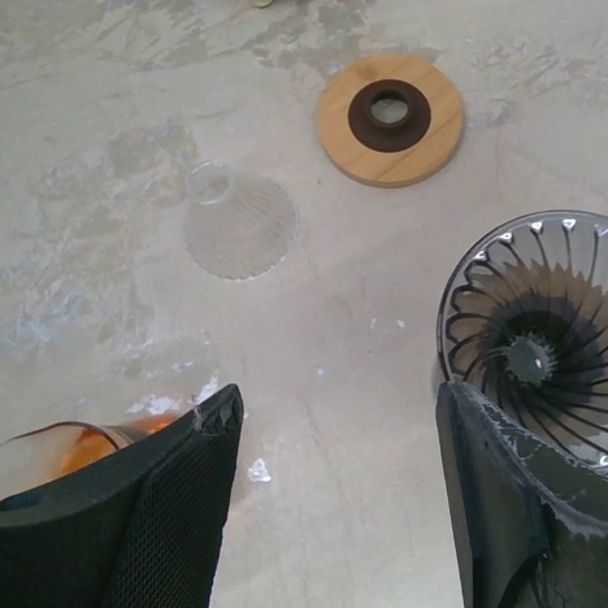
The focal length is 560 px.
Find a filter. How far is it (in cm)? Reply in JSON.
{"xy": [572, 334], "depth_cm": 28.0}
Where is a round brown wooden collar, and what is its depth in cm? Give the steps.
Location: (389, 153)
Edge pixels: (317, 120), (463, 120)
Apparent size = 463 − 317 = 146 px
Physical size ≈ 12.0 cm
Depth = focal length × physical size ÷ apparent size = 560 × 12.0 ÷ 146 = 46.0 cm
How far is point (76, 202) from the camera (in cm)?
46.4
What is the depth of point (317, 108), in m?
0.48
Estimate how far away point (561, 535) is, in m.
0.06
